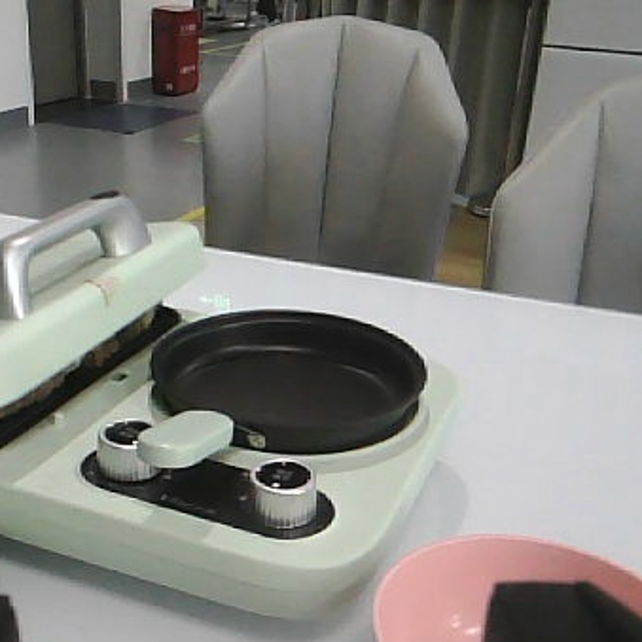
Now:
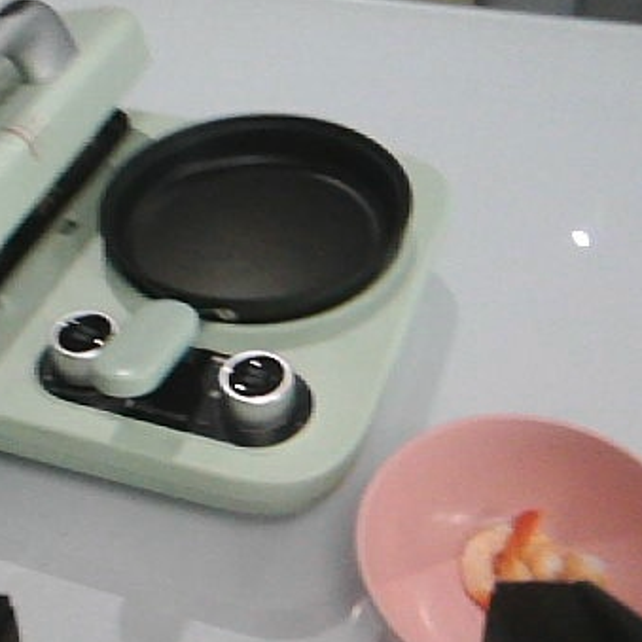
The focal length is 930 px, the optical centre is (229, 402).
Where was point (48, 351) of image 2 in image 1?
[93, 454]
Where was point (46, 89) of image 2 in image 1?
[123, 260]
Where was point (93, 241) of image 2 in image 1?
[142, 386]
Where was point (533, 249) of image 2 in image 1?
[535, 454]
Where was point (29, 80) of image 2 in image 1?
[109, 255]
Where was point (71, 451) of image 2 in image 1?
[103, 536]
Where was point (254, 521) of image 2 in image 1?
[267, 635]
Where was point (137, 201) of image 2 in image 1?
[184, 364]
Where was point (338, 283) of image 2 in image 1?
[360, 424]
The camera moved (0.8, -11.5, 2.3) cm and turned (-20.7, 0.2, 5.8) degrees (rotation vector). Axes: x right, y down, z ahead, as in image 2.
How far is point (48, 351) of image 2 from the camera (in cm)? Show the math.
In image 1: (93, 454)
Lens distortion: small
Corrected for the turn = (93, 454) rotated by (20.7, -0.2, -5.8) degrees = (72, 124)
Parallax in y = 124 - 351 = -227 px
Pixels from centre = 124 - 402 = -278 px
Depth = (focal length × move down - pixels from centre × move ahead) / parallax = (930 × (-11.5) - (-278) × 2.3) / (-227) = (-10695 - (-639.4)) / (-227) = -10055.6 / (-227) = 44.3 cm
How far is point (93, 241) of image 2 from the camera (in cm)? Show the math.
In image 1: (142, 386)
Lens distortion: small
Corrected for the turn = (142, 386) rotated by (20.7, -0.2, -5.8) degrees = (113, 43)
Parallax in y = 43 - 241 = -198 px
Pixels from centre = 43 - 402 = -359 px
Depth = (focal length × move down - pixels from centre × move ahead) / parallax = (930 × (-11.5) - (-359) × 2.3) / (-198) = (-10695 - (-825.7)) / (-198) = -9869.3 / (-198) = 49.8 cm
